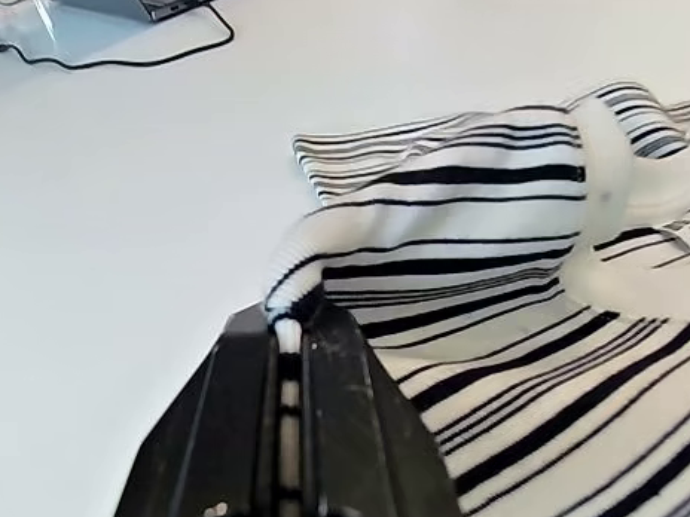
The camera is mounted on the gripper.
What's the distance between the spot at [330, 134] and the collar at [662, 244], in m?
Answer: ~0.207 metres
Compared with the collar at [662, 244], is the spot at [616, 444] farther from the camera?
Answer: no
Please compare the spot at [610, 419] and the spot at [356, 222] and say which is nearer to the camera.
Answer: the spot at [356, 222]
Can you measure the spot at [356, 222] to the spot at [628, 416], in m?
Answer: ~0.116 metres
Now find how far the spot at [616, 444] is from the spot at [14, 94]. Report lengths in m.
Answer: ~0.576 metres
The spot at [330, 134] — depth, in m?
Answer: ~0.324 metres
